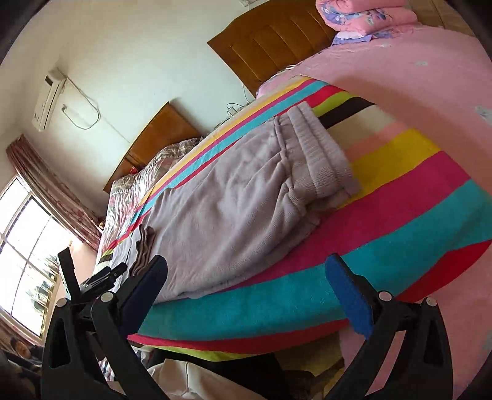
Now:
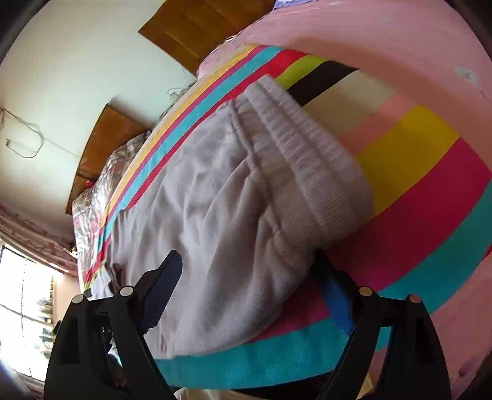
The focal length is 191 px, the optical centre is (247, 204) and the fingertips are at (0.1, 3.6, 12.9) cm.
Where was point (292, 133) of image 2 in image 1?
[312, 139]
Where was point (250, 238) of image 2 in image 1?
[272, 195]
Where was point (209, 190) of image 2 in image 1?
[251, 170]
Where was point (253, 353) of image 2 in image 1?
[248, 293]
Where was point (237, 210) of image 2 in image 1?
[269, 180]
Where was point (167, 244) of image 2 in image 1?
[204, 210]
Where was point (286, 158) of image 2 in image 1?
[304, 152]
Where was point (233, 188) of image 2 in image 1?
[269, 168]
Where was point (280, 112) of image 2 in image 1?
[307, 127]
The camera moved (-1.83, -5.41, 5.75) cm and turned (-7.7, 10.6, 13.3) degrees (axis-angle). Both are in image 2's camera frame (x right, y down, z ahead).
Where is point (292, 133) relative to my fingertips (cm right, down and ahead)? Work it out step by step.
Match in image 1: (312, 139)
Lens distortion: small
Corrected for the turn = (312, 139) rotated by (7.7, -10.6, -13.3) degrees = (258, 102)
Parallax in x = 258 - 292 = -34 px
Pixels from centre = 258 - 247 = 11 px
Depth = (focal length * move right - pixels from centre * move ahead) / parallax = (191 * (-1.83) - 11 * 5.75) / (-34) = (-349.53 - 63.25) / (-34) = -412.78 / (-34) = 12.1 cm
Right of the camera ~ 3.1 cm
Down from the camera ~ -4.8 cm
Offset = (right, down, depth) - fingertips = (3.1, -4.8, 12.1) - (0.1, 3.6, 12.9) = (3.0, -8.4, -0.8) cm
Between the fingers? no
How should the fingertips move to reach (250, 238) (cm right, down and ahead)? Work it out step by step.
Match in image 1: (272, 195)
Lens distortion: small
Corrected for the turn = (272, 195) rotated by (7.7, -10.6, -13.3) degrees = (231, 168)
Parallax in y = 168 - 238 = -70 px
Pixels from centre = 168 - 204 = -36 px
Depth = (focal length * move down - pixels from centre * move ahead) / parallax = (191 * (-5.41) - (-36) * 5.75) / (-70) = (-1033.31 - (-207)) / (-70) = -826.31 / (-70) = 11.8 cm
Right of the camera = (x - centre x) * depth / focal length = (250 - 247) * 11.8 / 191 = 0.2 cm
Down from the camera = (y - centre y) * depth / focal length = (238 - 204) * 11.8 / 191 = 2.1 cm
Offset = (right, down, depth) - fingertips = (0.2, 2.1, 11.8) - (0.1, 3.6, 12.9) = (0.1, -1.5, -1.1) cm
Between the fingers? maybe
